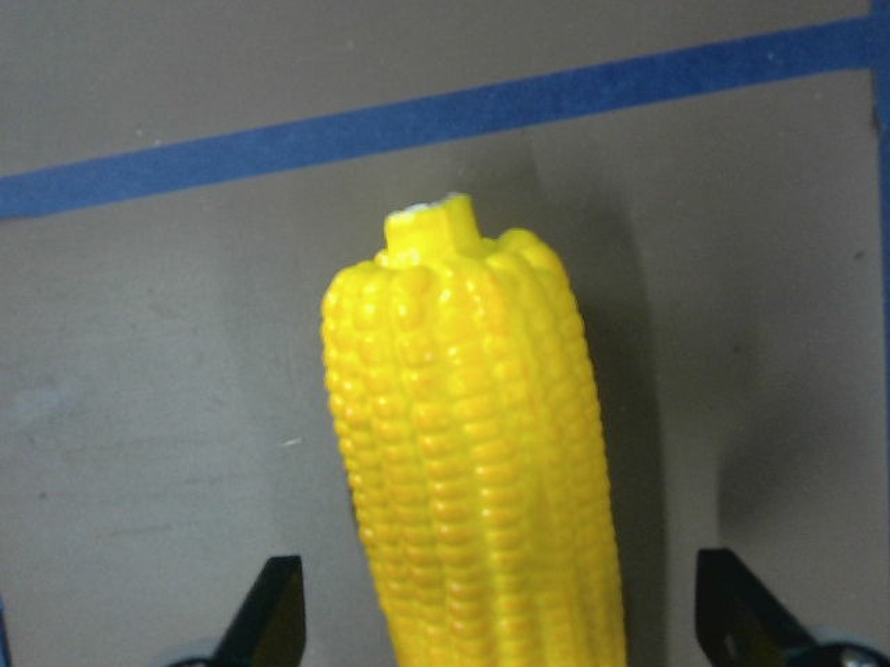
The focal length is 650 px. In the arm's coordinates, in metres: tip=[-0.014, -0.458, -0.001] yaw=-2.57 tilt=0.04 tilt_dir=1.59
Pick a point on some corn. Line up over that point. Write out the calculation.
Corn: pixel (465, 409)
Going straight down, the gripper lands at: (495, 562)
Offset right in the picture: about -0.006 m
Offset up in the picture: about 0.053 m
Picture right, in the arm's axes = (cos(yaw), sin(yaw)) = (cos(-2.57), sin(-2.57)) = (-0.841, -0.541)
Picture up, in the arm's axes = (-sin(yaw), cos(yaw)) = (0.541, -0.841)
Move = offset right * picture right + offset up * picture up = -0.006 * (-0.841, -0.541) + 0.053 * (0.541, -0.841) = (0.034, -0.041) m
New position = tip + move = (-0.014, -0.458) + (0.034, -0.041) = (0.020, -0.499) m
Distance to move = sqrt(0.034^2 + (-0.041)^2) = 0.053 m
Already lined up (within 0.02 m)? 0.053 >= 0.02, so no
